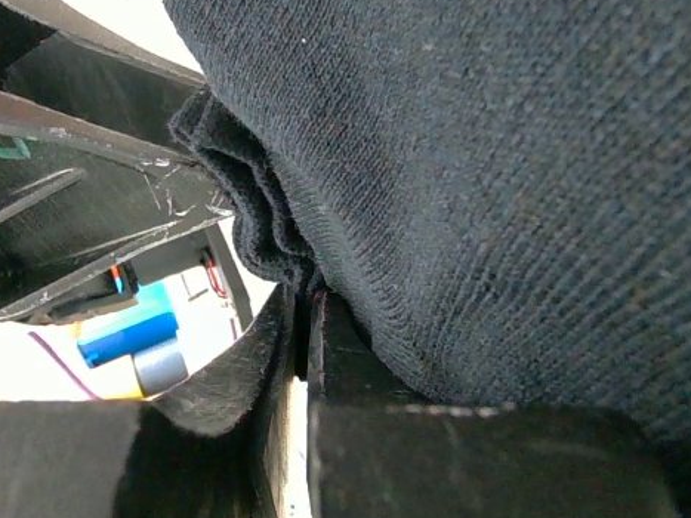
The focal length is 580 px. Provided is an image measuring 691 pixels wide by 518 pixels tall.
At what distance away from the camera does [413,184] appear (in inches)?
3.19

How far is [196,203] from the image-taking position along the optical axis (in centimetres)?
13.3

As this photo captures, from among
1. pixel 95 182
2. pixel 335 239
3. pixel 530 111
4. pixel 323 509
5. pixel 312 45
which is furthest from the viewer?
pixel 95 182

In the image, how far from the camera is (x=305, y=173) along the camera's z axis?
3.91 inches

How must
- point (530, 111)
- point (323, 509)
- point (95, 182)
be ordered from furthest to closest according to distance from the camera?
point (95, 182) → point (530, 111) → point (323, 509)

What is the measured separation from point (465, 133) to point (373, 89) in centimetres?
1.8

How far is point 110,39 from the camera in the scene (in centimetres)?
15.3

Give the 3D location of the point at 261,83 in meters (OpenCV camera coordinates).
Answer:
(-0.014, -0.028, 0.092)

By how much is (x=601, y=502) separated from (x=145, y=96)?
149 millimetres

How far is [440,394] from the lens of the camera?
9.6cm

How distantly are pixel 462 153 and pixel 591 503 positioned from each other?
4.6cm

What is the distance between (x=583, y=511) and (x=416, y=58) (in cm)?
5.3

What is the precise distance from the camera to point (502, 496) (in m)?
0.031

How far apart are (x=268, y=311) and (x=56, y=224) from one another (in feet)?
0.221

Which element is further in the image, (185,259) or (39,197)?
(185,259)

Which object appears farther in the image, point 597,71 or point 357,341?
point 357,341

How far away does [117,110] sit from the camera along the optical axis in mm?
155

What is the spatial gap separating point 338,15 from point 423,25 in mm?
17

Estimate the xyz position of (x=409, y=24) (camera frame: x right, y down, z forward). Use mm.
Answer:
(7, -28, 67)

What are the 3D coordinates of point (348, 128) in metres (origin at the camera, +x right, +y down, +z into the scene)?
(0.000, -0.020, 0.088)

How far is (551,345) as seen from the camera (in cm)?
6.9

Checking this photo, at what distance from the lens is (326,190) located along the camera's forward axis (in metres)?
0.099

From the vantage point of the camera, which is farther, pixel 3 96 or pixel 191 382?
pixel 3 96
